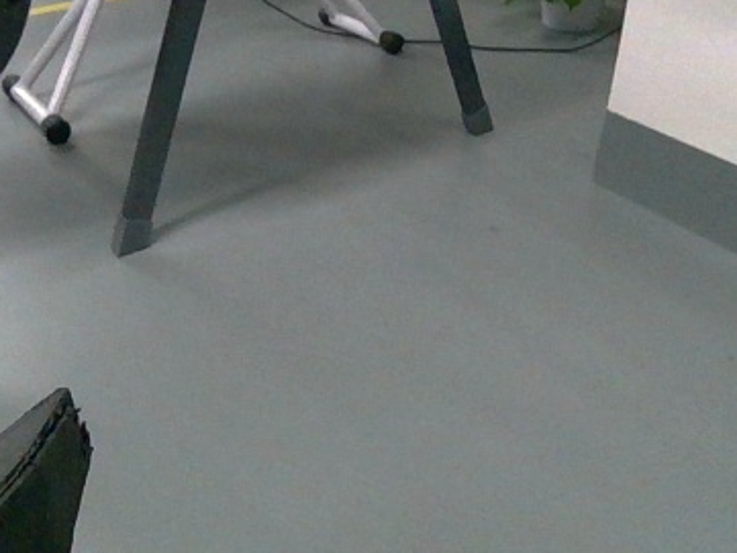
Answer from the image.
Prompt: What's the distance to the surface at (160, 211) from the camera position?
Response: Roughly 120.6 centimetres.

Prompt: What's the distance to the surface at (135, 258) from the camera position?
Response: Roughly 110.6 centimetres.

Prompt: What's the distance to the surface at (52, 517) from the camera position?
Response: Roughly 9.0 centimetres.

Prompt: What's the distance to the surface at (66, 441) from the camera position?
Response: Roughly 9.3 centimetres.

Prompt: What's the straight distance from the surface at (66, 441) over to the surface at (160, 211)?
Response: Around 115.3 centimetres, point to point.

